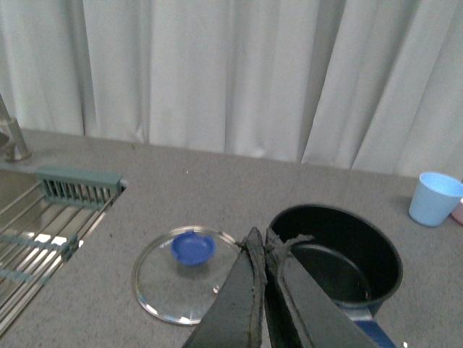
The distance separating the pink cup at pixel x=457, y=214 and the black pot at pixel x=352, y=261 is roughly 279 mm.
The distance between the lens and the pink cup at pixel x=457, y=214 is 551 mm.
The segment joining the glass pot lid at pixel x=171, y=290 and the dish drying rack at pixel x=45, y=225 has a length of 356 mm.
